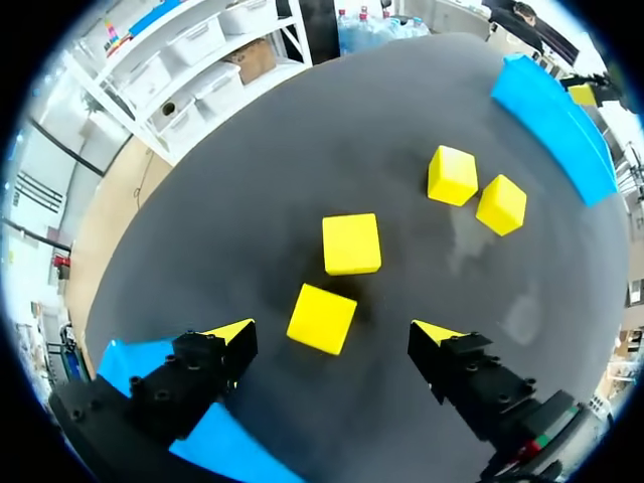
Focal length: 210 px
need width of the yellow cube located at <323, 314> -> I'd estimate 0.029 m.
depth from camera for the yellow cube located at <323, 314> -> It's 0.106 m away.
